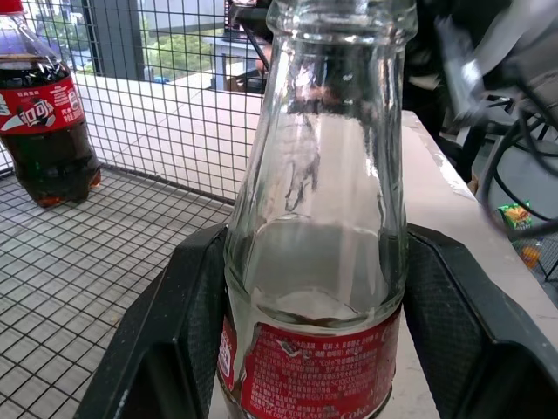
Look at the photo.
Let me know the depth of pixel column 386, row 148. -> I'd estimate 0.076 m.
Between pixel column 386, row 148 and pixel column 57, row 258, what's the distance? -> Looks like 0.256 m.
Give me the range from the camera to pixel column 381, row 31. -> 0.068 m, roughly.
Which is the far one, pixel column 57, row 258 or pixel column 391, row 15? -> Pixel column 57, row 258 is further.
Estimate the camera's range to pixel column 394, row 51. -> 0.072 m.
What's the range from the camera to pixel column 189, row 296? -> The depth is 0.064 m.
